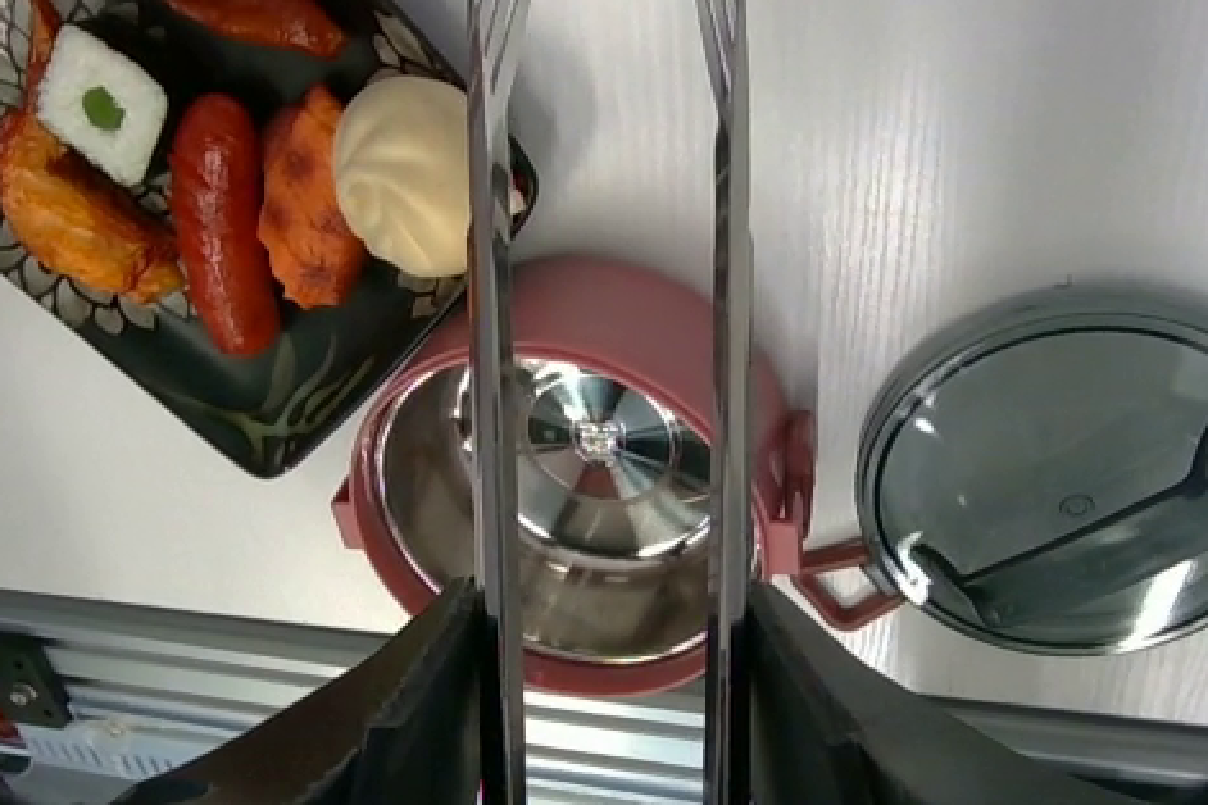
<question>Any idea how wide the food is?</question>
<answer>2.8 cm</answer>
<question>What distance separates the food from the camera?
Options: 33.3 cm | 18.4 cm</question>
<answer>33.3 cm</answer>
<question>Give the 3D distance separating the beige ball at pixel (409, 208) and the food at pixel (221, 219).
Options: 64.3 cm | 8.9 cm | 33.3 cm | 17.2 cm</question>
<answer>8.9 cm</answer>
<question>I'd like the distance from the camera to the lunch box bowl.
Options: 15.8 cm | 32.3 cm | 7.7 cm | 66.0 cm</question>
<answer>32.3 cm</answer>
<question>Report the longest visible dimension of the food.
Options: 17.3 cm | 9.0 cm</question>
<answer>9.0 cm</answer>
<question>At what distance from the camera does the beige ball appear?
Options: 13.0 cm | 28.3 cm</question>
<answer>28.3 cm</answer>
